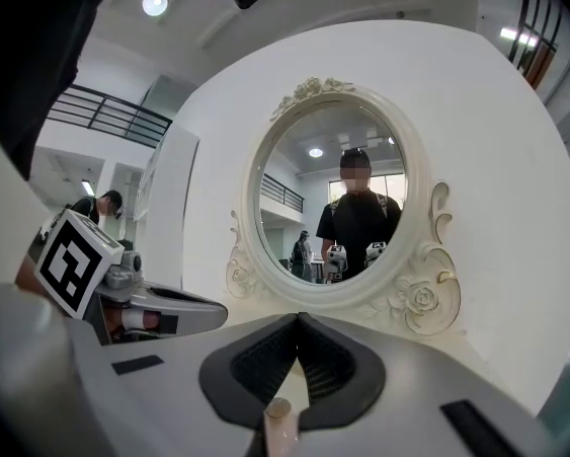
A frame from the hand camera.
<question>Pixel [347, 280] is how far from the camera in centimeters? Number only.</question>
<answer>30.1</answer>
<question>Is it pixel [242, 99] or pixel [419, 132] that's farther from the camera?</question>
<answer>pixel [242, 99]</answer>
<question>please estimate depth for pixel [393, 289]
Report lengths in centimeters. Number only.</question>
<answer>24.2</answer>
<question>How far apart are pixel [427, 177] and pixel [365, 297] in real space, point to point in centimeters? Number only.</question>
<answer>27.0</answer>
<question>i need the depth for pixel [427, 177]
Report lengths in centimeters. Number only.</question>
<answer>21.8</answer>
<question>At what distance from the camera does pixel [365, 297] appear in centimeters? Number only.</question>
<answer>26.4</answer>
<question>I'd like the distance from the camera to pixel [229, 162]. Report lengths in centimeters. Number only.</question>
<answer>67.4</answer>
